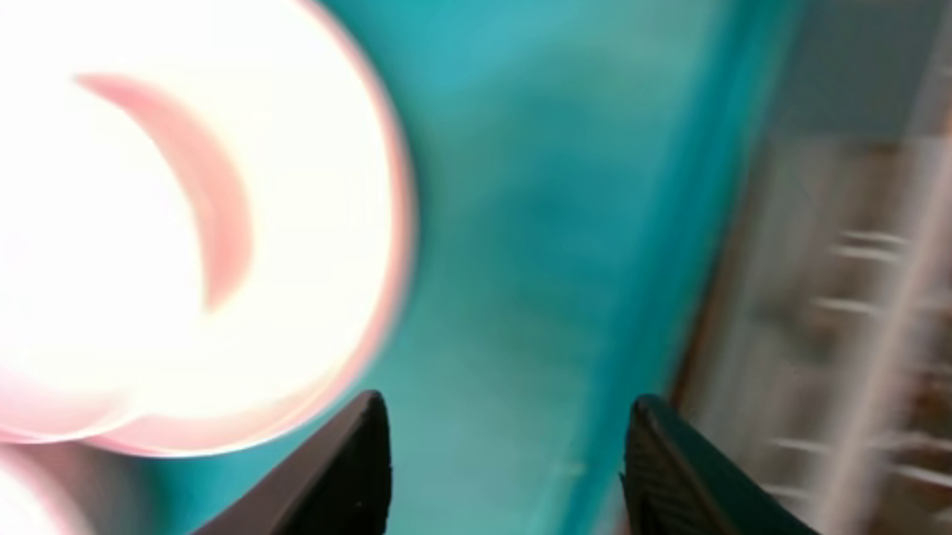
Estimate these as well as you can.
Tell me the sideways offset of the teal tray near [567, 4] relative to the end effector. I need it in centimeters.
The arm's lateral step to align the jaws with the teal tray near [567, 4] is 2.0 cm right.
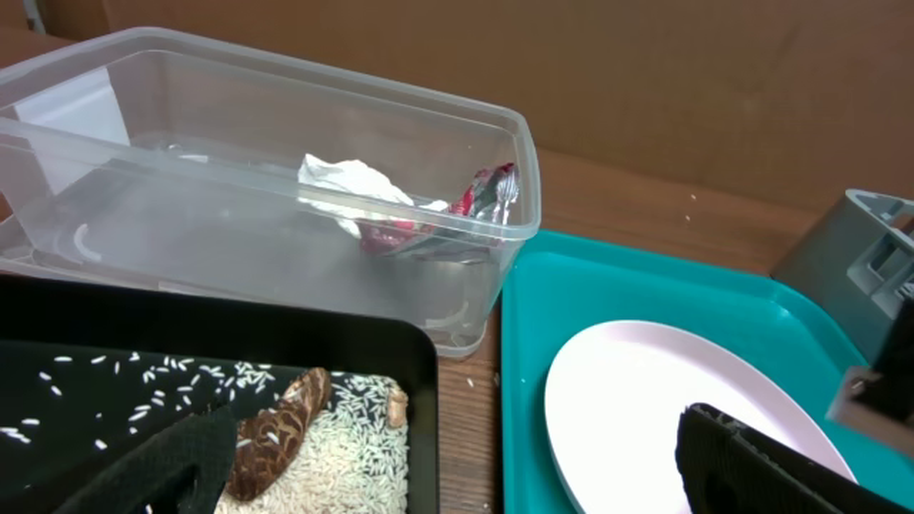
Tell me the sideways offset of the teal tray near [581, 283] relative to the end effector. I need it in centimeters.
The arm's lateral step to align the jaws with the teal tray near [581, 283] is 10.5 cm right.
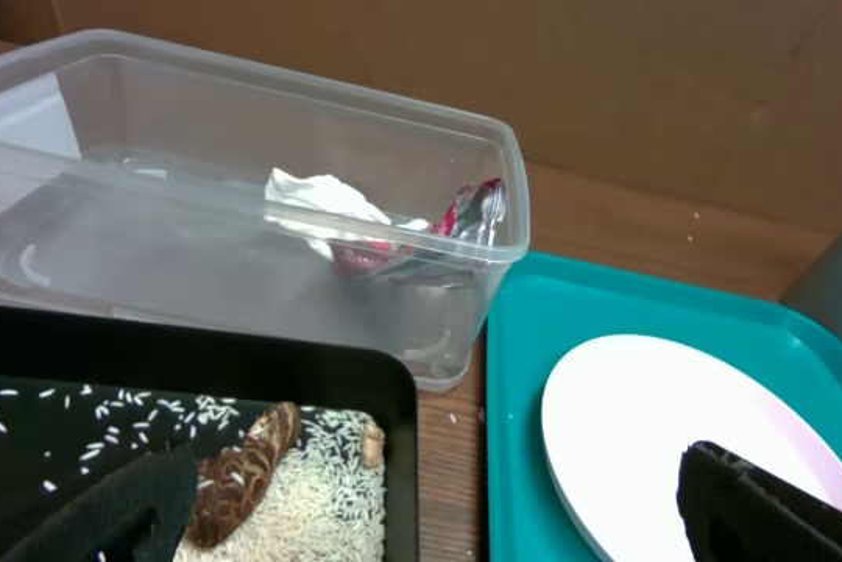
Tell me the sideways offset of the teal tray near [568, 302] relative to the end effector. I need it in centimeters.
The arm's lateral step to align the jaws with the teal tray near [568, 302] is 10.2 cm right.
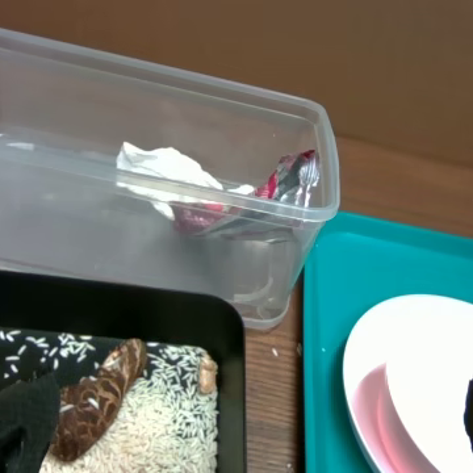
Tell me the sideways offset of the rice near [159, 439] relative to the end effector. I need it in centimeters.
The arm's lateral step to align the jaws with the rice near [159, 439] is 5.5 cm left.
